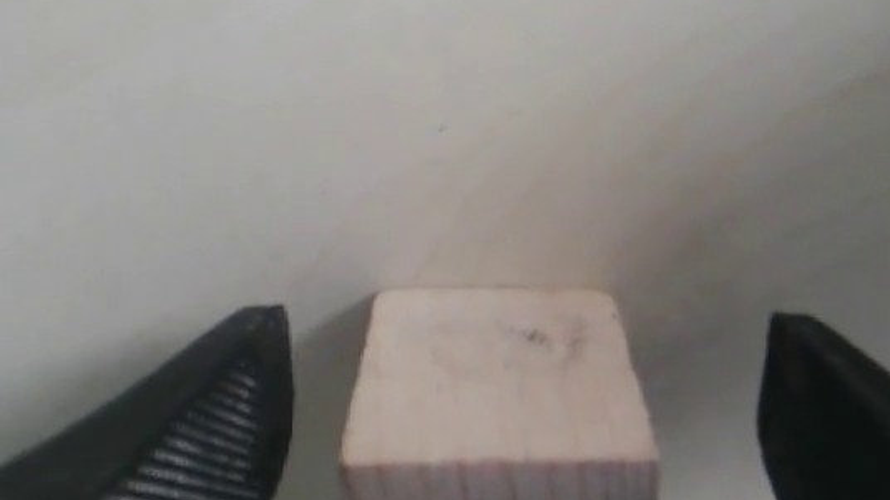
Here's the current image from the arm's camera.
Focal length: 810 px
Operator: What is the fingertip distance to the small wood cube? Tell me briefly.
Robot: Close to 22 mm.
